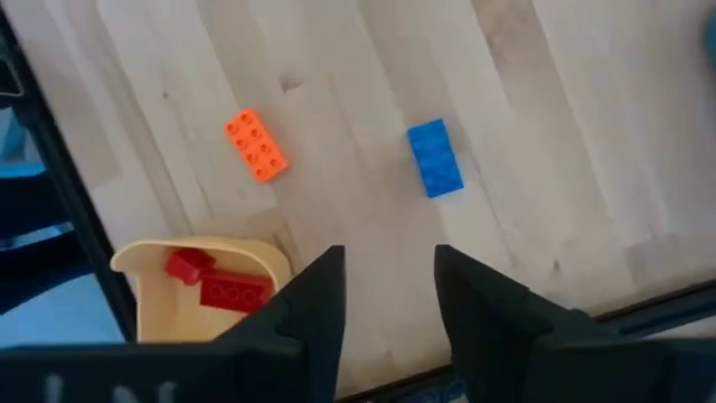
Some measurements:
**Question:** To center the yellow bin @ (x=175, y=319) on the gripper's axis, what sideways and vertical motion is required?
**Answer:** Left by 19.1 centimetres; down by 18.2 centimetres.

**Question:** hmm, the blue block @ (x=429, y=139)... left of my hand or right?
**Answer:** Right.

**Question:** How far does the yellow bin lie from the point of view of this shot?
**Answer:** About 36.2 centimetres.

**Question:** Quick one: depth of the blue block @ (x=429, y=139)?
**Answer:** About 32.0 centimetres.

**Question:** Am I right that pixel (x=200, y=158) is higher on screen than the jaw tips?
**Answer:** Yes.

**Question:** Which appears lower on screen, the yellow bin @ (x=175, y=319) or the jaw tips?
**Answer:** The yellow bin @ (x=175, y=319).

